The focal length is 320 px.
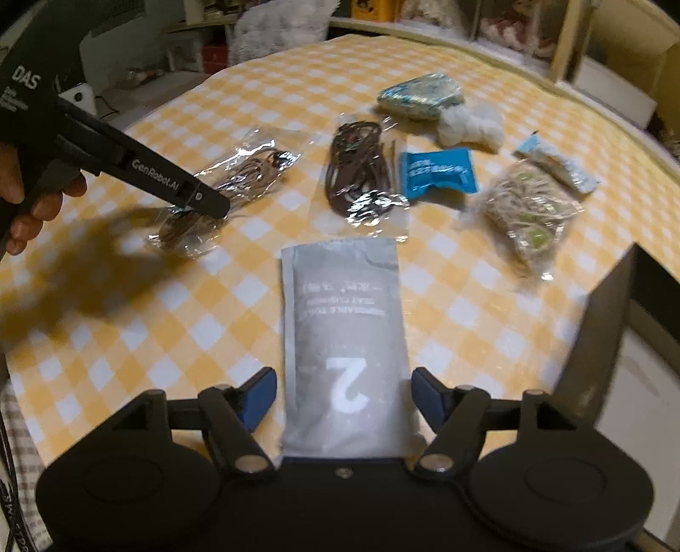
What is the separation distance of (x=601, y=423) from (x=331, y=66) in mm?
501

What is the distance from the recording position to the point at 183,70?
3.686 feet

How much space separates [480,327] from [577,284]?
0.11 m

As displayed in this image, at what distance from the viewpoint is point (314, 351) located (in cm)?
14.4

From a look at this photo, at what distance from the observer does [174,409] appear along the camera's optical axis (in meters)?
0.08

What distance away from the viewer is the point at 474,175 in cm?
24.1

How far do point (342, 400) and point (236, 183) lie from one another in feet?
0.62

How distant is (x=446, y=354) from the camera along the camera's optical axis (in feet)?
0.62

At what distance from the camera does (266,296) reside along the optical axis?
0.669 feet

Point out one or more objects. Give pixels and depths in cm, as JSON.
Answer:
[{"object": "black box", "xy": [604, 336], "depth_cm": 13.9}]

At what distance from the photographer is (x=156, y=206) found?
241 millimetres

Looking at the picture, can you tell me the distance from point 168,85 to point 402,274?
59.38 inches

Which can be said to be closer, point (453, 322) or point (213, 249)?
point (453, 322)

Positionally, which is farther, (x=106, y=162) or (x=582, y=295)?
(x=582, y=295)

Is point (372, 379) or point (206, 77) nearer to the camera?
point (372, 379)

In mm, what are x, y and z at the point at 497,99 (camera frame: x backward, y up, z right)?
(-347, 276, 213)

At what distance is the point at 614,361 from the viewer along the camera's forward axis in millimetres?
112

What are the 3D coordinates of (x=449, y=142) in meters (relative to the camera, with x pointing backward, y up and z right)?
(-0.274, 0.150, 0.102)
